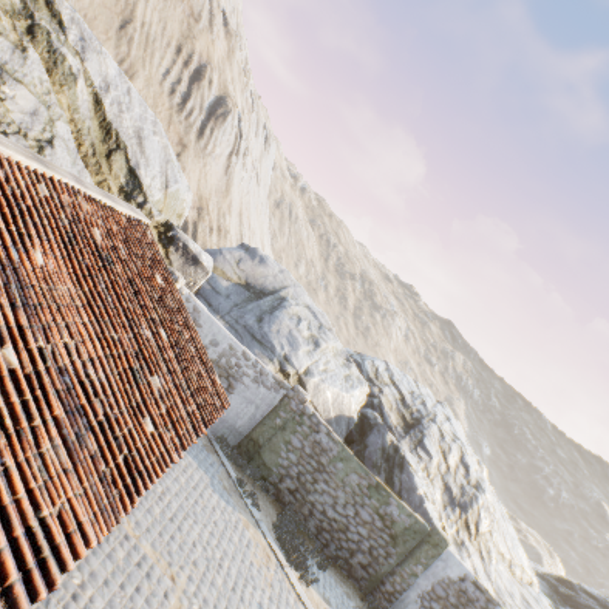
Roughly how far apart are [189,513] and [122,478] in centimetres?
802

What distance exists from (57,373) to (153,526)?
7335 millimetres

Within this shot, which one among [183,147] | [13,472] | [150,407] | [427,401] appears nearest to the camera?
[13,472]

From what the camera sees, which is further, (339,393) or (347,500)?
(339,393)

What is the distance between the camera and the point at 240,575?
39.6 ft

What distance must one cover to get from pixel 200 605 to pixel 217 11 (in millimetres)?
54956

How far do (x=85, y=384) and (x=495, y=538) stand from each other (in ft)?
96.7

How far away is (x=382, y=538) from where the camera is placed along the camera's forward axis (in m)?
17.4

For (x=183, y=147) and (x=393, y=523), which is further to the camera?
(x=183, y=147)

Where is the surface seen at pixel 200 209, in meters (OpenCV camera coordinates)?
(-8.34, -7.61, 37.82)

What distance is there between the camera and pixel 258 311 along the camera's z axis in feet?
66.7

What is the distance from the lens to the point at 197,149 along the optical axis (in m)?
39.6

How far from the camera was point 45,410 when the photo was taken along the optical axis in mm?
4226

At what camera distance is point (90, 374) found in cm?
522

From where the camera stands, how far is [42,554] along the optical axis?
3.54 metres

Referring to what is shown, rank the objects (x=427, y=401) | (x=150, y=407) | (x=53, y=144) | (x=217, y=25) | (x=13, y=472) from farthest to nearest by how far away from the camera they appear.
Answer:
1. (x=217, y=25)
2. (x=427, y=401)
3. (x=53, y=144)
4. (x=150, y=407)
5. (x=13, y=472)

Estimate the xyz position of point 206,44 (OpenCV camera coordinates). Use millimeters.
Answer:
(-9638, -25420, 45214)

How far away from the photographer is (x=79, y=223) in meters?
6.76

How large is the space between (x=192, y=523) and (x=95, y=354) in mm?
8015

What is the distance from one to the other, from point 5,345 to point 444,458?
2545 cm

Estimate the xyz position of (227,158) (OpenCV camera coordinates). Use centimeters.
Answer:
(-710, -1344, 4352)

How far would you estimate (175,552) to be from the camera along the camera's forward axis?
1069 cm

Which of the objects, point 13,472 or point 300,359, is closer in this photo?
point 13,472
